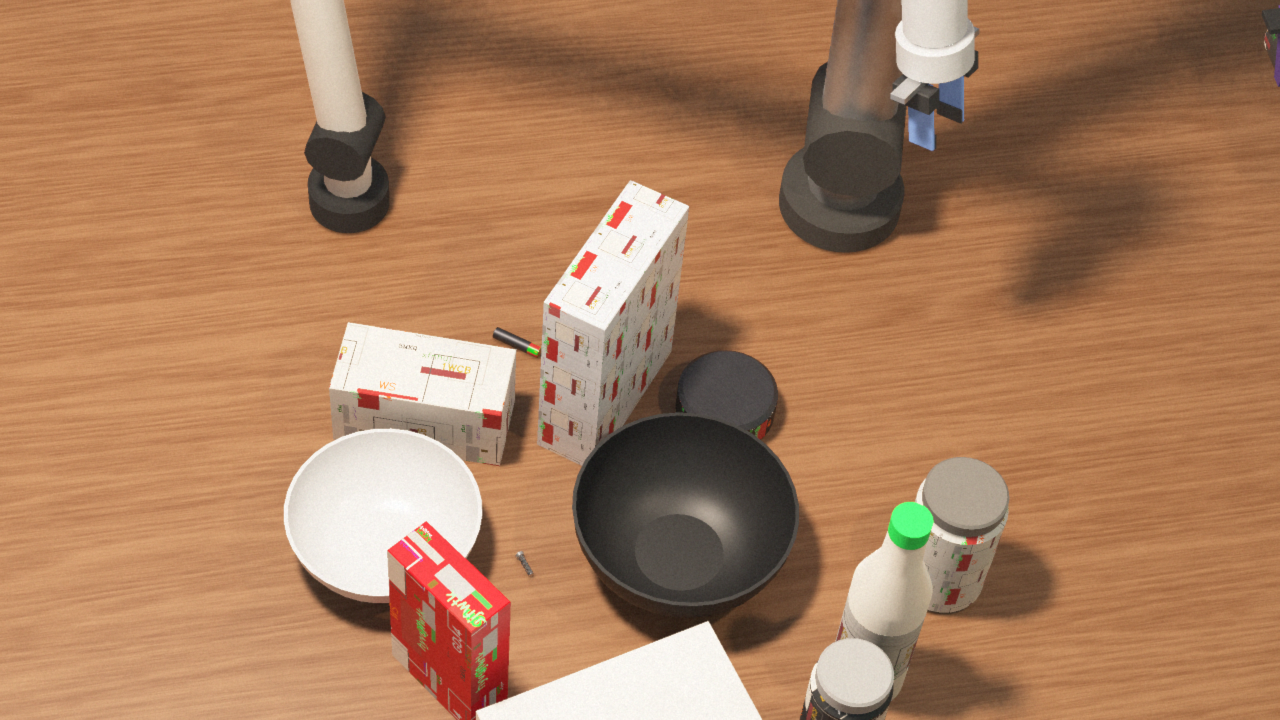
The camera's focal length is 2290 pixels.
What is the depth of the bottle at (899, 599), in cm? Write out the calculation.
True size ≈ 5.9 cm
Endpoints: (851, 584), (927, 609)
Apparent size = √((927 − 851)² + (609 − 584)²) = 80 px
Depth = focal length × true size / apparent size = 2290 × 5.9 / 80 = 168.9 cm
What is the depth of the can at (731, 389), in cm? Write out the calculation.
True size ≈ 8.4 cm
Endpoints: (682, 374), (776, 404)
Apparent size = √((776 − 682)² + (404 − 374)²) = 99 px
Depth = focal length × true size / apparent size = 2290 × 8.4 / 99 = 194.3 cm
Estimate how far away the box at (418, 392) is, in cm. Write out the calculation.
True size ≈ 14.8 cm
Endpoints: (332, 379), (512, 408)
Apparent size = √((512 − 332)² + (408 − 379)²) = 182 px
Depth = focal length × true size / apparent size = 2290 × 14.8 / 182 = 186.2 cm
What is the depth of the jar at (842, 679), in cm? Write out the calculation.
True size ≈ 6.0 cm
Endpoints: (810, 679), (893, 679)
Apparent size = 893 − 810 = 83 px
Depth = focal length × true size / apparent size = 2290 × 6.0 / 83 = 165.5 cm
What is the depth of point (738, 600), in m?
1.771
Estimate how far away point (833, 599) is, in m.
1.853
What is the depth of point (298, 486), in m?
1.827
